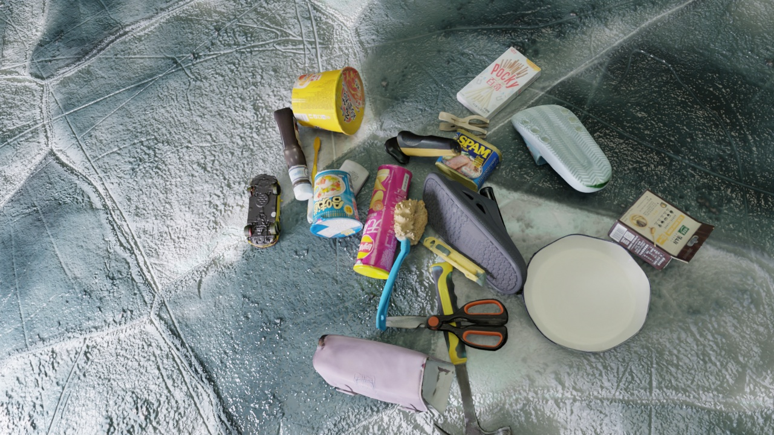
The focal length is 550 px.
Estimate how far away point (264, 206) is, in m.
1.107
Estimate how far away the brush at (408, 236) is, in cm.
99.9
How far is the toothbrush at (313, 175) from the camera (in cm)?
114.6
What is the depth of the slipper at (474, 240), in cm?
100.8
